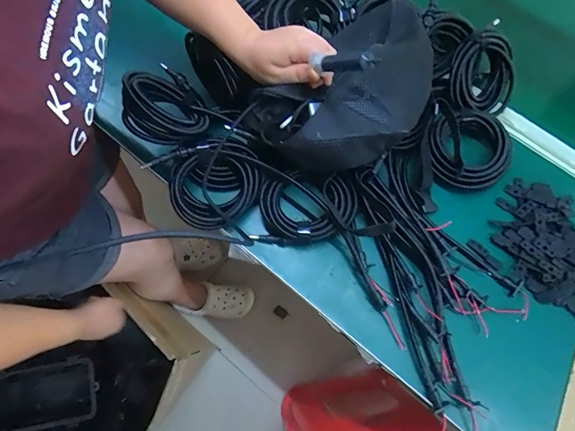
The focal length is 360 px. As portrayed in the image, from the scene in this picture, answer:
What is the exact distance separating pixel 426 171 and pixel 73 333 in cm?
53.2

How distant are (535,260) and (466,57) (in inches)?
11.96

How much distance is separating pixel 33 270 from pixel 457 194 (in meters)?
0.59

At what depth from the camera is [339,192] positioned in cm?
48.6

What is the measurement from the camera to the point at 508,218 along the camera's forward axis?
1.669ft

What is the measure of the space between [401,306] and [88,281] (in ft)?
1.49

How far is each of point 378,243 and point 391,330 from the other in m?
0.11

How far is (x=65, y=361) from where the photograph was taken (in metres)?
0.60

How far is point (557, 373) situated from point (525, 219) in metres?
0.20

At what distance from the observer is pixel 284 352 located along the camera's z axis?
1111 millimetres

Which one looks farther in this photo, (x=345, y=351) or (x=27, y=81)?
(x=345, y=351)

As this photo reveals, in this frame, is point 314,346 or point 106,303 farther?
point 314,346

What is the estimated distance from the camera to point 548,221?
1.609 ft

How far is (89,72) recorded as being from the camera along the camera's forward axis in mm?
285

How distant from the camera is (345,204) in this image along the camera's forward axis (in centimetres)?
48.5

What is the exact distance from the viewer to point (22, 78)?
0.23 meters

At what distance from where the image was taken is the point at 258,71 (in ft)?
1.41

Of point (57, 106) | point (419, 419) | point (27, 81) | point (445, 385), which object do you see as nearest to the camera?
point (27, 81)

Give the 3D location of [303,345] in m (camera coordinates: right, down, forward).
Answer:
(0.050, 0.402, 1.110)

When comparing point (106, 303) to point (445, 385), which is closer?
point (445, 385)

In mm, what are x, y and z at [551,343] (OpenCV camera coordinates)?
(340, 164, 464)

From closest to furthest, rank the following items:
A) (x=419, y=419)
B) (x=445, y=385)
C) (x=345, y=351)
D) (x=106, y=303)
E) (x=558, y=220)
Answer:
1. (x=445, y=385)
2. (x=558, y=220)
3. (x=106, y=303)
4. (x=419, y=419)
5. (x=345, y=351)

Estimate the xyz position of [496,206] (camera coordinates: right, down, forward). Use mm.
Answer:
(299, -13, 517)
